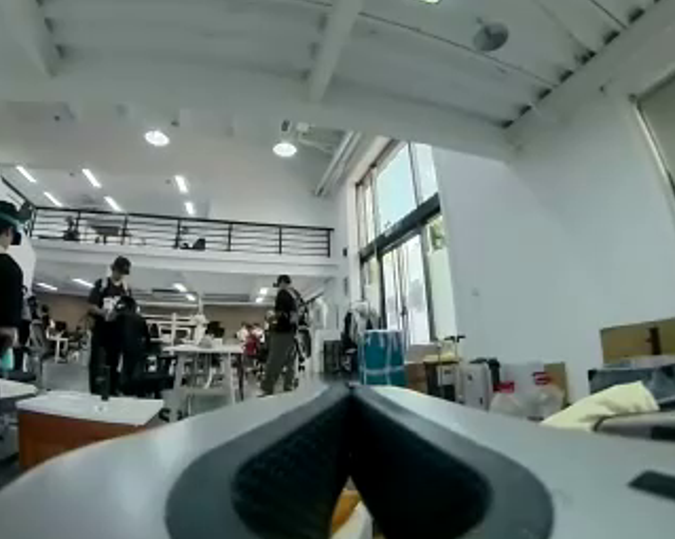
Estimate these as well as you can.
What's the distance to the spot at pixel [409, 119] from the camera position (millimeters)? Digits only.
2305
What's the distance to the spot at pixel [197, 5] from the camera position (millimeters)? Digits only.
1386
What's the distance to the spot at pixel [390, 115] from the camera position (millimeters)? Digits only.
2250
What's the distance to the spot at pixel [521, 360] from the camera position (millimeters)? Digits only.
2706
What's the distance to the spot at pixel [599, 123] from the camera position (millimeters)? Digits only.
1847
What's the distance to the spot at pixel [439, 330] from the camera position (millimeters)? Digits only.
4455
